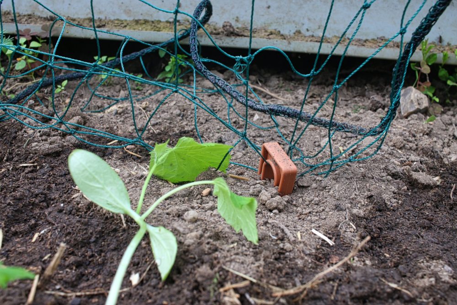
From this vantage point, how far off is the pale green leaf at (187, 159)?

49.0 cm, roughly.

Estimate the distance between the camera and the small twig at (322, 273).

It's roughly 41.8 cm from the lens.

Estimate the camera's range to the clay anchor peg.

The clay anchor peg sits about 50.5 cm away.

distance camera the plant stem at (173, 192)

Maybe 42.8 cm.

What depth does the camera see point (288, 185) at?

Roughly 49.8 cm from the viewpoint.

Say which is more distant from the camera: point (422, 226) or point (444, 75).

The farther one is point (444, 75).

